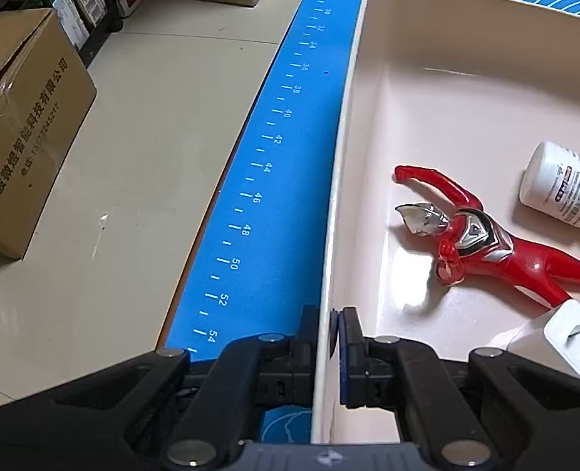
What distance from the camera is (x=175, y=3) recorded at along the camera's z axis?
985 mm

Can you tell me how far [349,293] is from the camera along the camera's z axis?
0.211 meters

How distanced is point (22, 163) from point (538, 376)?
2.681ft

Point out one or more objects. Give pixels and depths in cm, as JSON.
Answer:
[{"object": "white bottle", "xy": [575, 188], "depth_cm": 20.6}, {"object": "blue mat", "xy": [268, 148], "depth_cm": 26.5}, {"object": "white plug", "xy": [578, 339], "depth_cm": 16.2}]

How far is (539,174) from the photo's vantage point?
214 mm

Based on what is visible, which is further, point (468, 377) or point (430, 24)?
point (430, 24)

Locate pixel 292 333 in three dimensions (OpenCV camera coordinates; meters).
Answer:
(0.001, 0.047, 0.223)

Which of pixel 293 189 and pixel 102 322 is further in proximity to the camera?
pixel 102 322

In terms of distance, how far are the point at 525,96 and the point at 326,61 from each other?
5.33 inches

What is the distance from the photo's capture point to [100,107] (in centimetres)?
87.3

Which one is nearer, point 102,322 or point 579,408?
point 579,408

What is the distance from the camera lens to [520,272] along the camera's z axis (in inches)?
8.07

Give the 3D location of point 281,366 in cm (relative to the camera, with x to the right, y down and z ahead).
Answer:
(-0.2, 3.0, 10.5)

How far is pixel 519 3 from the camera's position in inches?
9.00

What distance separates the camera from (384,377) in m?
0.099

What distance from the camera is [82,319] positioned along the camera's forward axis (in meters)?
0.702

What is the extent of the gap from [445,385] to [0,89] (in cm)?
76.6

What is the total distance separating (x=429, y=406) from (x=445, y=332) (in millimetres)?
154
